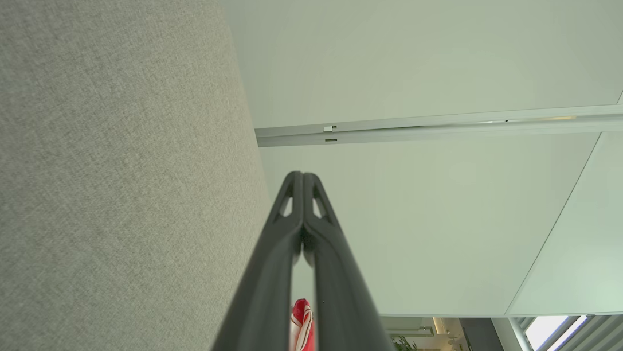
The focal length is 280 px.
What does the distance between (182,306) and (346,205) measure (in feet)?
2.31

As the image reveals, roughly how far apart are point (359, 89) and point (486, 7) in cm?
31.4

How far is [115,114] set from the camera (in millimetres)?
150

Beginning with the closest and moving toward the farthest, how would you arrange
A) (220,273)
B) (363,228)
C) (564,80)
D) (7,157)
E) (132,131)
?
(7,157)
(132,131)
(220,273)
(564,80)
(363,228)

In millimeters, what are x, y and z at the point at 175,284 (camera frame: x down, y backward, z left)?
(82, -205, 102)

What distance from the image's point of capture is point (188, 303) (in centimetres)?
22.2

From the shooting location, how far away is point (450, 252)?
0.93 metres

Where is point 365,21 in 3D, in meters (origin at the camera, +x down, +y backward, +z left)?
(-0.322, -0.584, -0.113)

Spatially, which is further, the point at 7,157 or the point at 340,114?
the point at 340,114

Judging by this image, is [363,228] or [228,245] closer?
[228,245]

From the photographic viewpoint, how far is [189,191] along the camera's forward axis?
8.87 inches

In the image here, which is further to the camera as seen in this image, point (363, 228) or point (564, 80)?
point (363, 228)

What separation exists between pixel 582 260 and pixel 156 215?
120.1 centimetres

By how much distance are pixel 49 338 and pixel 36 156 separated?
0.08 meters

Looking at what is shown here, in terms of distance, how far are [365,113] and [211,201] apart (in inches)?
20.98

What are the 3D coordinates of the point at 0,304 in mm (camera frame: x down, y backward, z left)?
(51, -97, 122)

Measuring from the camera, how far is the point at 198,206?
0.780 ft

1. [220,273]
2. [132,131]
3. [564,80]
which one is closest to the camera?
[132,131]

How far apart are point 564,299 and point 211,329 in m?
1.23

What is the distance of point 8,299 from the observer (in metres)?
0.10

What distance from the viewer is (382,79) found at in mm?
655

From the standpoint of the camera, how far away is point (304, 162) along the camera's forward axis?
81.2 cm

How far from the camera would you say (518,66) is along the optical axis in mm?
664
